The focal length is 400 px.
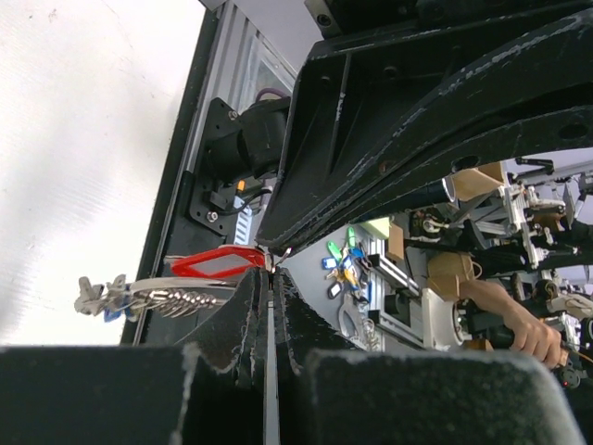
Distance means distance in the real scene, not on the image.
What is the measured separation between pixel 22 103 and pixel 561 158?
4301 mm

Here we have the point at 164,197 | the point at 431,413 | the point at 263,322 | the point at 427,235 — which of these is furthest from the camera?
the point at 427,235

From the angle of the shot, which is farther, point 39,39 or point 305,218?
point 39,39

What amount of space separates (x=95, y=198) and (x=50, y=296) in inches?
4.13

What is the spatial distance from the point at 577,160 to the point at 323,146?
4.528 meters

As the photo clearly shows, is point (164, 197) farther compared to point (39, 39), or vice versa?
point (164, 197)

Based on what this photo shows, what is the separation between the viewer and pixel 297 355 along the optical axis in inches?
2.77

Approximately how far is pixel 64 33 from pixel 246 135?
0.706ft

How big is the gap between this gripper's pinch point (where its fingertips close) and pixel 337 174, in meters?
0.045

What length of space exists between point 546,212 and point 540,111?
412.3cm

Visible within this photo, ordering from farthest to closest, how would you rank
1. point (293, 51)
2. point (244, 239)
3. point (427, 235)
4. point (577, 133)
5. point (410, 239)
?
point (427, 235), point (410, 239), point (293, 51), point (244, 239), point (577, 133)

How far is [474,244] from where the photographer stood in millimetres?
3301

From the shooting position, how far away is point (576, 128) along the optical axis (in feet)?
0.451

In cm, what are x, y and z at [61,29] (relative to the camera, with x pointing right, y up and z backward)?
(-24.3, 19.9, -40.1)

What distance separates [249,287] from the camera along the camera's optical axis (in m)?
0.116

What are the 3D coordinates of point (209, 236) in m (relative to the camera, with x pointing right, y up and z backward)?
(-0.111, -0.018, -0.511)

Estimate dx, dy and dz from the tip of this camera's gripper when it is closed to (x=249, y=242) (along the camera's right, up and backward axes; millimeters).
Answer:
(-58, -9, -426)

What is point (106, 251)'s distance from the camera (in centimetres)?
39.1

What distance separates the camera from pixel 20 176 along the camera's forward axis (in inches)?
13.34

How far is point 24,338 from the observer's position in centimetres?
31.6

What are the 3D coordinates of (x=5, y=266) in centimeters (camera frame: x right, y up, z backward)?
(-23.9, -3.6, -31.5)

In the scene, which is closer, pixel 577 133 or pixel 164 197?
pixel 577 133

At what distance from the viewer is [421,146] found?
0.144 metres

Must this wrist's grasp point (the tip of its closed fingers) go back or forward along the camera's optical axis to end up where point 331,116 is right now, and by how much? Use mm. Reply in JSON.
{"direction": "forward", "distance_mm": 20}

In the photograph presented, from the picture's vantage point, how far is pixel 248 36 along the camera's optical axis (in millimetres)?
684

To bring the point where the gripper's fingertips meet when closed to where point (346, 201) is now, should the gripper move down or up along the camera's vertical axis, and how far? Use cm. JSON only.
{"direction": "up", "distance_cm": 2.8}

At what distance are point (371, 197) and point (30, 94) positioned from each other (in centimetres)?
36.2
